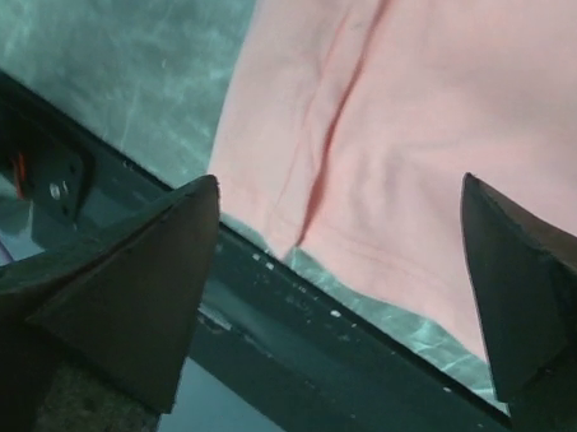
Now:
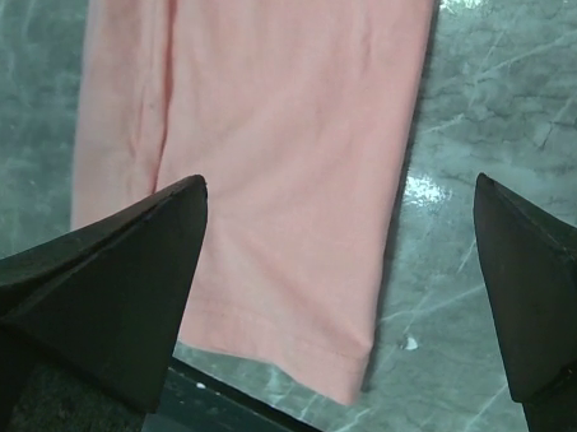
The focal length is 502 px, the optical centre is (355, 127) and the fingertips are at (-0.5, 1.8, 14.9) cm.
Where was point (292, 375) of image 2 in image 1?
[451, 333]
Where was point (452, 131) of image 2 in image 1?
out of view
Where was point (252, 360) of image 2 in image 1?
[411, 311]
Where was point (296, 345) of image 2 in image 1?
[464, 309]
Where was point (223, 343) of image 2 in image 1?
[387, 293]
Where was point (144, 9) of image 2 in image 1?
out of view
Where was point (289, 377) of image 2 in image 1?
[445, 334]
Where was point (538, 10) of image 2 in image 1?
out of view
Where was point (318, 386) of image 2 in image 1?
[474, 349]
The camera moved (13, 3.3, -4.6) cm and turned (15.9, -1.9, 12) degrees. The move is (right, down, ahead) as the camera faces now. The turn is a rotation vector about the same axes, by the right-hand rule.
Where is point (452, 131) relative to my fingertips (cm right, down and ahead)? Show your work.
In image 1: out of view, so can't triangulate
Depth by eye ≈ 23.9 cm
Right of the camera = (x - centre x) · depth / focal length = (452 - 355) · 23.9 / 502 = 4.6 cm
Down from the camera = (y - centre y) · depth / focal length = (131 - 127) · 23.9 / 502 = 0.2 cm
From the fingertips = (right, down, depth) - fingertips = (4.6, 0.2, 23.9) - (-0.5, 1.8, 14.9) = (5.1, -1.6, 9.0) cm
Between the fingers? no
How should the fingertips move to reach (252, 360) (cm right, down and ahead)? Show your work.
In image 1: (411, 311)
Lens distortion: small
With the camera's turn undone = (411, 311) rotated by (-15.9, 1.9, -12) degrees = (497, 471)
Shift in x = 497 - 252 = 245 px
Pixels from centre = 497 - 355 = 142 px
Depth = (focal length · move right - pixels from centre · move ahead) / shift = (502 · 13 - 142 · (-4.6)) / 245 = (6526 - (-653.2)) / 245 = 7179.2 / 245 = 29.3 cm
Right of the camera = (x - centre x) · depth / focal length = (252 - 355) · 29.3 / 502 = -6.0 cm
Down from the camera = (y - centre y) · depth / focal length = (360 - 127) · 29.3 / 502 = 13.6 cm
From the fingertips = (right, down, depth) - fingertips = (-6.0, 13.6, 29.3) - (-0.5, 1.8, 14.9) = (-5.5, 11.8, 14.4) cm
Between the fingers? no
